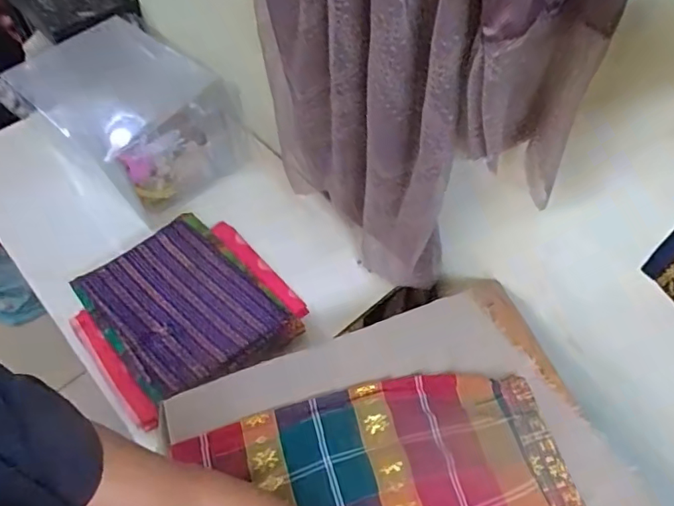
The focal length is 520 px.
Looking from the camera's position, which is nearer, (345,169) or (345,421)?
(345,421)

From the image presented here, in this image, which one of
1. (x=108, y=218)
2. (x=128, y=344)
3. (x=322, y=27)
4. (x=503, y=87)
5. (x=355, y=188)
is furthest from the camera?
(x=108, y=218)

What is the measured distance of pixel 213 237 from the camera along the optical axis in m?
0.917

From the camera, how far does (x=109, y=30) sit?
3.548ft

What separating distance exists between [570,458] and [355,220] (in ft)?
1.602

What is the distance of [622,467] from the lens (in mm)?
593

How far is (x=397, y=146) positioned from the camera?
2.186ft

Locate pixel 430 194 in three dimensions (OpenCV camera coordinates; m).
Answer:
(0.117, -0.074, 0.658)

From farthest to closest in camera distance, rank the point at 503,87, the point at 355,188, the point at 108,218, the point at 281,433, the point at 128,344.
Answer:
the point at 108,218
the point at 355,188
the point at 128,344
the point at 281,433
the point at 503,87

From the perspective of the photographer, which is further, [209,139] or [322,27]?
[209,139]

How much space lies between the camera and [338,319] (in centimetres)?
88.6

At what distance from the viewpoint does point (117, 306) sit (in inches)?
31.50

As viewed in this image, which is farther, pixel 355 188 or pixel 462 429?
pixel 355 188

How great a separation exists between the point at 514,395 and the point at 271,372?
0.299 m

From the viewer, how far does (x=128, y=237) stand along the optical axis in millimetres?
1013

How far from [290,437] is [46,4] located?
1353 mm

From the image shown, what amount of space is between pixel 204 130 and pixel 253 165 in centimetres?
12.5

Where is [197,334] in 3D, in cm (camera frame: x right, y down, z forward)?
(-20.7, 12.0, 77.8)

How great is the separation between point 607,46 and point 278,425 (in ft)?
1.626

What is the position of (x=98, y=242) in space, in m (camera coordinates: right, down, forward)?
(-0.470, -0.020, 1.034)

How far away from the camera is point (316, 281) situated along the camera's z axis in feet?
3.044

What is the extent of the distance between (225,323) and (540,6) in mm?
590

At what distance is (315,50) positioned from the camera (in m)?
0.706
